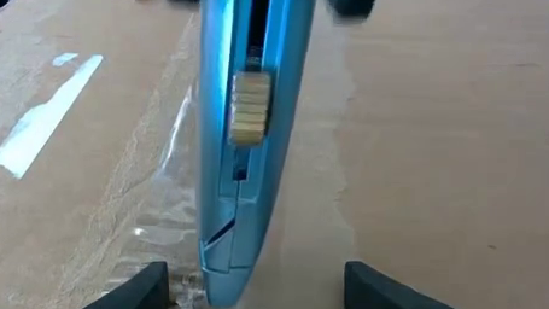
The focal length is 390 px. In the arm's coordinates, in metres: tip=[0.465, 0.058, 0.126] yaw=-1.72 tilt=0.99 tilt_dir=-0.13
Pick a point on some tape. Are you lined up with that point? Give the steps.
Tape: pixel (181, 255)
Going straight down, the gripper lands at: (256, 282)
Gap right in the picture ≈ -0.022 m
Gap up in the picture ≈ 0.015 m
Picture right, in the arm's axes = (cos(yaw), sin(yaw)) = (cos(-1.72), sin(-1.72)) = (-0.149, -0.989)
Picture up, in the arm's axes = (-sin(yaw), cos(yaw)) = (0.989, -0.149)
Move = gap right × picture right + gap up × picture up = -0.022 × (-0.149, -0.989) + 0.015 × (0.989, -0.149) = (0.018, 0.020) m
Target = tip + move = (0.465, 0.058) + (0.018, 0.020) = (0.483, 0.078) m
Distance to move = √(0.018² + 0.020²) = 0.027 m
Lined up (within 0.02 m)? 0.027 ≥ 0.02, so no
